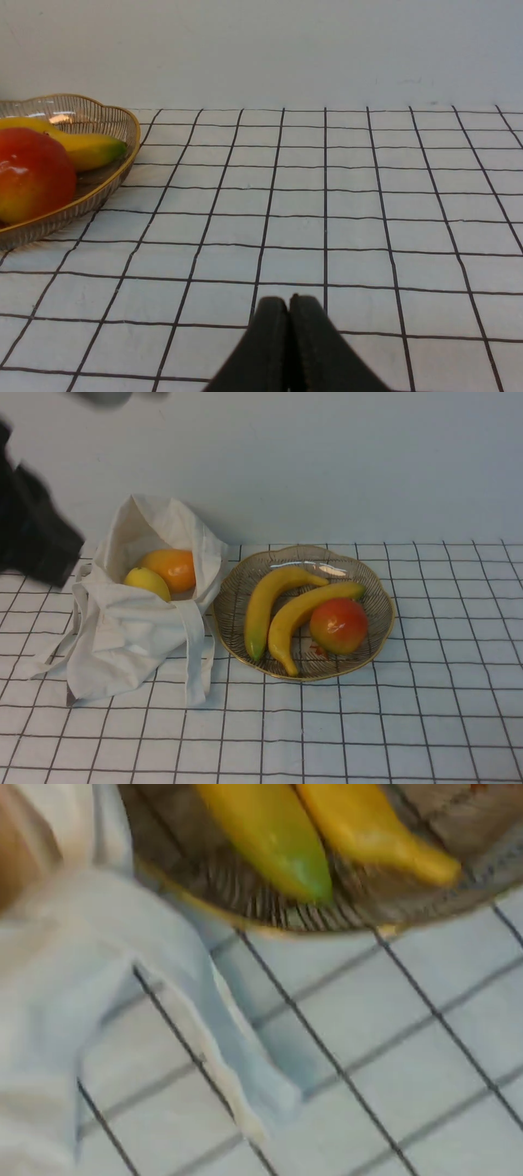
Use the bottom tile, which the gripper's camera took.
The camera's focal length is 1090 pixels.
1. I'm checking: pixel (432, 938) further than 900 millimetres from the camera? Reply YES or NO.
NO.
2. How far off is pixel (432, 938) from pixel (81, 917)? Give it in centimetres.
16.2 centimetres.
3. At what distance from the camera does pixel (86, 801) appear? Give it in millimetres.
409 millimetres.
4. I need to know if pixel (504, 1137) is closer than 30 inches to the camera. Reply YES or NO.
YES.
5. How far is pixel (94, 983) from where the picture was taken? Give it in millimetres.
412 millimetres.
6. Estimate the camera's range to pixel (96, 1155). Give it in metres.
0.448 metres.
